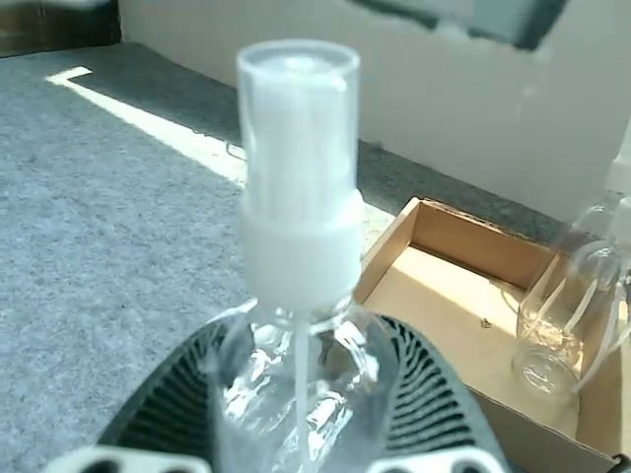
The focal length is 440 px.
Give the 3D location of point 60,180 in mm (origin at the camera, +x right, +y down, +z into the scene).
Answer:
(-220, -47, 369)

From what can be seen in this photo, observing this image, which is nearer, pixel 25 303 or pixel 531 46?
pixel 25 303

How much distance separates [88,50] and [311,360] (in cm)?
68.6

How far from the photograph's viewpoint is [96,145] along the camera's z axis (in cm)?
42.3

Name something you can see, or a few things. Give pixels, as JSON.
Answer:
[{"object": "clear bottle", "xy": [259, 378]}]

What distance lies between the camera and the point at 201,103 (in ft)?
1.766

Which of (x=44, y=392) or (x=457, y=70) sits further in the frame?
(x=457, y=70)

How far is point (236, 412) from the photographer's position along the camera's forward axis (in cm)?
9.5

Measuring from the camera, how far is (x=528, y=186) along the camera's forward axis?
437mm

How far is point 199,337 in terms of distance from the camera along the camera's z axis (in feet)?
0.332

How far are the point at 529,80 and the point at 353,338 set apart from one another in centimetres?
38.1

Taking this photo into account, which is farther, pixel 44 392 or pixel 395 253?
pixel 395 253

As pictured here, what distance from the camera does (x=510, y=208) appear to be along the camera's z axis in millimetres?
438

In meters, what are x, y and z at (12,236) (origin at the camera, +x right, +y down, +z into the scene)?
(-0.217, 0.000, 0.307)

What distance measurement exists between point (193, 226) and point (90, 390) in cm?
14.8

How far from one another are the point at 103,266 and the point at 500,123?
0.365 metres

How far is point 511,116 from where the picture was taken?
42.0 centimetres

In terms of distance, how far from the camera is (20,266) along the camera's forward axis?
0.937 ft
